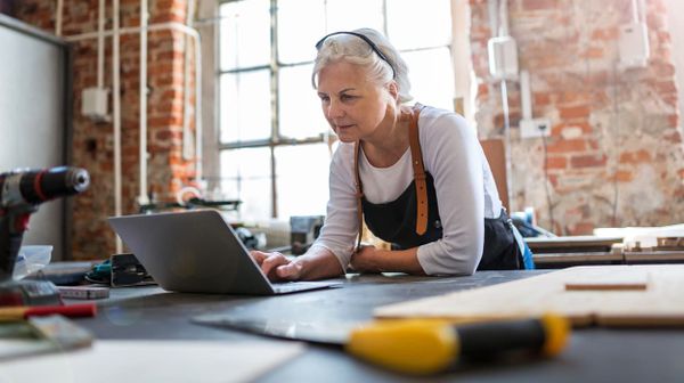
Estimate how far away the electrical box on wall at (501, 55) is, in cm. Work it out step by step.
Edge pixels: (501, 36), (504, 79)
Physical size parallel to the image plane ~ 22.0 cm
Size in the image = sqrt((504 - 501)**2 + (79 - 36)**2) = 43 px
Focal length ~ 640 px
Depth = focal length * physical size / size in the image = 640 * 22.0 / 43 = 327.4 cm
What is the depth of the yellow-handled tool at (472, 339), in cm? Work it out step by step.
Edge pixels: (346, 349), (568, 340)
Physical size parallel to the image plane ~ 15.5 cm
Size in the image = sqrt((568 - 346)**2 + (349 - 340)**2) = 222 px
Depth = focal length * physical size / size in the image = 640 * 15.5 / 222 = 44.7 cm
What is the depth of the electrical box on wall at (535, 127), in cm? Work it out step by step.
Edge pixels: (519, 129), (551, 127)
Physical size parallel to the image plane ~ 16.3 cm
Size in the image = sqrt((551 - 519)**2 + (129 - 127)**2) = 32 px
Depth = focal length * physical size / size in the image = 640 * 16.3 / 32 = 326.0 cm
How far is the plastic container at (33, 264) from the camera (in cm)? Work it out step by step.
Edge pixels: (13, 278), (52, 245)
Physical size parallel to the image plane ~ 10.2 cm
Size in the image = sqrt((52 - 13)**2 + (278 - 245)**2) = 51 px
Depth = focal length * physical size / size in the image = 640 * 10.2 / 51 = 128.0 cm
